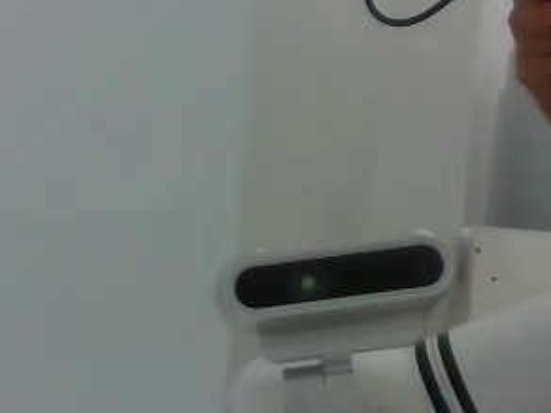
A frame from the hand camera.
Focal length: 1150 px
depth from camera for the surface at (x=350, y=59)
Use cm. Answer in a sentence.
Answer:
The surface at (x=350, y=59) is at a depth of 158.8 cm.
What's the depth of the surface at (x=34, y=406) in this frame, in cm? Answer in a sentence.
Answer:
The estimated depth of the surface at (x=34, y=406) from the camera is 81.1 cm.
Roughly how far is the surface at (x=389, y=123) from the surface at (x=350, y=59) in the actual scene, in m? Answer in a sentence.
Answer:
The surface at (x=389, y=123) and the surface at (x=350, y=59) are 0.103 m apart.
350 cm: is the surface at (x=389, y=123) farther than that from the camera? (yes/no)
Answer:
No
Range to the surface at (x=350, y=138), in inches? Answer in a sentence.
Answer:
In camera coordinates, the surface at (x=350, y=138) has a depth of 63.0 in.
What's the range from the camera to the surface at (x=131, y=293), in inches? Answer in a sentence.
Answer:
Measured from the camera, the surface at (x=131, y=293) is 32.2 in away.
